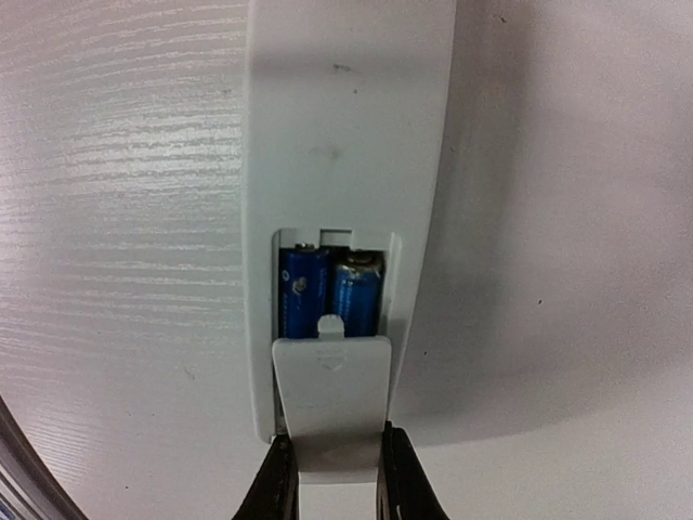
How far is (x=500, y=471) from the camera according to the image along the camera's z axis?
13.8cm

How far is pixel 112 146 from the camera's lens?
0.078 metres

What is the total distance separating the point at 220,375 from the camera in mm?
107

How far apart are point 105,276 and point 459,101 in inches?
4.11

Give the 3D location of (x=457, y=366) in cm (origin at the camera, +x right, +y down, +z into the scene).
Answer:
(3.7, 3.3, 10.9)

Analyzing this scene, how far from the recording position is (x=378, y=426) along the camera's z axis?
86 mm

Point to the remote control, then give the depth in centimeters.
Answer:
[347, 130], 5.9 centimeters

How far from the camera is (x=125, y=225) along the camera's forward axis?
8.7 cm

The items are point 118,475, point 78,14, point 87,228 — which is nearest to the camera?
point 78,14

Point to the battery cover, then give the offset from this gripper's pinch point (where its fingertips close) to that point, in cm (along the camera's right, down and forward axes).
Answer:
(330, 395), offset (-0.1, -2.2, -1.3)

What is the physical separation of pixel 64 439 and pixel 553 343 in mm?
206

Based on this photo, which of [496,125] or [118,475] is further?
[118,475]

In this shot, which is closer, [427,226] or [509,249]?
[427,226]

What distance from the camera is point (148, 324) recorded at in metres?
0.099

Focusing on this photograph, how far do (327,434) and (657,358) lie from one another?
14.5cm

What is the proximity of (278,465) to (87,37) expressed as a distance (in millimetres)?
113

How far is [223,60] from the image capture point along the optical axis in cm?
7.2

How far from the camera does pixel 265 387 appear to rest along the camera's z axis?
0.085 meters

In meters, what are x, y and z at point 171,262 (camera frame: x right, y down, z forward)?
(-0.044, 0.001, 0.092)
